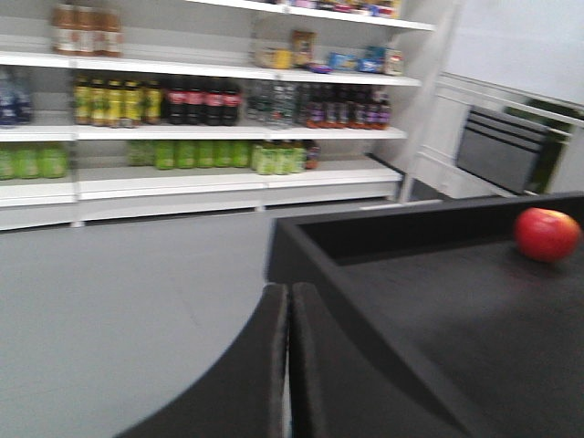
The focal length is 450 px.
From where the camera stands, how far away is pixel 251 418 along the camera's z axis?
6.1cm

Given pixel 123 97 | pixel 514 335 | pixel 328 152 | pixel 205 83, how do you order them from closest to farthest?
pixel 514 335 → pixel 123 97 → pixel 205 83 → pixel 328 152

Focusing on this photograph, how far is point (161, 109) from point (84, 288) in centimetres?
102.4

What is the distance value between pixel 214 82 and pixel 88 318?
1385mm

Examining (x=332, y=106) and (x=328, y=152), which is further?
(x=328, y=152)

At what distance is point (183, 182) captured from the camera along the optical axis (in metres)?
2.323

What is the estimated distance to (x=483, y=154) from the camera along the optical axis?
2045mm

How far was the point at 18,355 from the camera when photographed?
53.08 inches

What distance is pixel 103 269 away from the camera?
1.804 m

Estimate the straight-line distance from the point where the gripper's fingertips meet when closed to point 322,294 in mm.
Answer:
409

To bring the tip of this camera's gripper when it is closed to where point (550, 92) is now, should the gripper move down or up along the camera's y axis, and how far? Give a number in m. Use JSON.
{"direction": "up", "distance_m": 0.482}

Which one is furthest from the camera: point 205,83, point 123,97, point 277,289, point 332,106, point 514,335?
point 332,106

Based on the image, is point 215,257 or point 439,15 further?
point 439,15

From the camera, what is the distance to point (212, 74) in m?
2.163

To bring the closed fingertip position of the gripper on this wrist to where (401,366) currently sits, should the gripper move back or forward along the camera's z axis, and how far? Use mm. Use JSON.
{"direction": "forward", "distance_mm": 291}

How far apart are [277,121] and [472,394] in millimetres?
2120

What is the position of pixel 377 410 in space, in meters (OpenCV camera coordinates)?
(0.012, 0.029, 0.065)

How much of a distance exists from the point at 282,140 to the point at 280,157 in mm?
117

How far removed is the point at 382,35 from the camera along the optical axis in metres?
2.850

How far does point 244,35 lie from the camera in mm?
2480

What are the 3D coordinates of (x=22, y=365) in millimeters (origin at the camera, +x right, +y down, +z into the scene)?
(-778, 465, 1318)

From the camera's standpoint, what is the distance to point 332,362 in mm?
80

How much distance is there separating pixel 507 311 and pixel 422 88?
2.272 metres

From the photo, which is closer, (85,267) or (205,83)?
(85,267)

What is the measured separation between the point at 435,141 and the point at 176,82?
1459mm

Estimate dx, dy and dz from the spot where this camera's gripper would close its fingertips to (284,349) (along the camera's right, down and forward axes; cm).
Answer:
(-0.1, -0.2, -3.4)

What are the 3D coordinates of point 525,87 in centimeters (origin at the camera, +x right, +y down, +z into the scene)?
(99.1, -50.1, 192.5)
